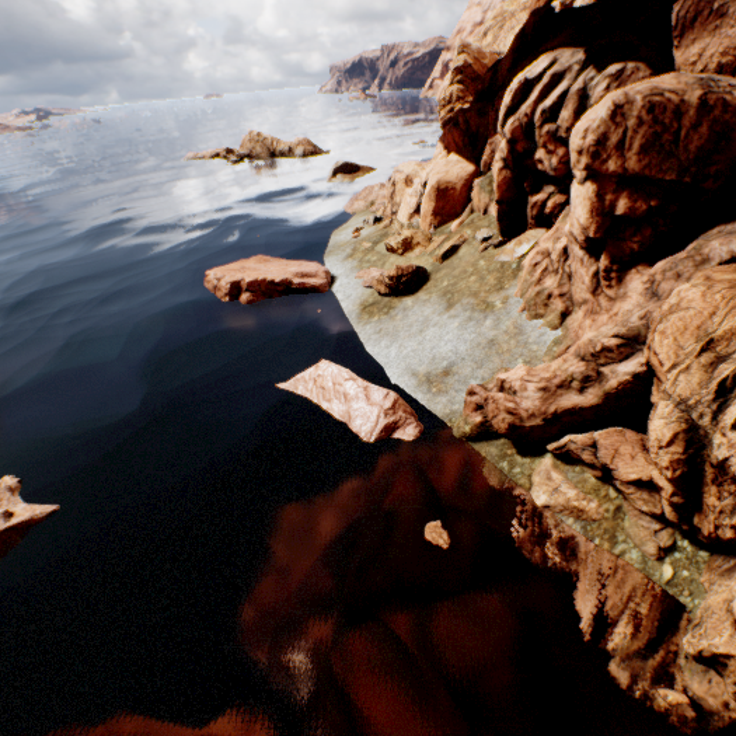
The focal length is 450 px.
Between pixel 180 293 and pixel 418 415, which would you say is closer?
pixel 418 415

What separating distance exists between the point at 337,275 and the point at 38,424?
10454 mm

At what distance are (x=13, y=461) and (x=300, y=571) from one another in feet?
24.5

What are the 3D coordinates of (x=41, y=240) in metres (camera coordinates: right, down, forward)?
(-18.77, -7.39, 26.75)

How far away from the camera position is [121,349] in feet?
46.8

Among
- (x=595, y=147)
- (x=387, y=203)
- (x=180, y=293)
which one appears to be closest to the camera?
(x=595, y=147)

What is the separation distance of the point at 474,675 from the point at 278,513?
4.11 m

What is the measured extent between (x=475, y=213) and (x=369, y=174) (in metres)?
22.4

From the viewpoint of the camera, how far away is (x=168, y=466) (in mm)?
9626

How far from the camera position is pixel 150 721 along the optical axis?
5764mm

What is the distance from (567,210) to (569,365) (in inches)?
189

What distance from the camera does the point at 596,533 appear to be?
279 inches

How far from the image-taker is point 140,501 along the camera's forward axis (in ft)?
29.1

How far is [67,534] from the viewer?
840 cm

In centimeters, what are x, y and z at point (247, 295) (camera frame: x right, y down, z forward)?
(-428, -263, 1629)

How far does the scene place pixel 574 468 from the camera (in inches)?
303

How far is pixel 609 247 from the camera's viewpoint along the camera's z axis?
23.9 feet

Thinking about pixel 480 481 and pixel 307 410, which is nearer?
pixel 480 481

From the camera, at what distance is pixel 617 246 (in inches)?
284

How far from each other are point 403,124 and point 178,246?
53.1m

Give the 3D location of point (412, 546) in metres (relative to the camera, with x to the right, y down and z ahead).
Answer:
(0.76, 2.92, 7.38)

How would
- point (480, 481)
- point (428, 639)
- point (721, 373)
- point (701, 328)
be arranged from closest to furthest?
point (721, 373)
point (701, 328)
point (428, 639)
point (480, 481)
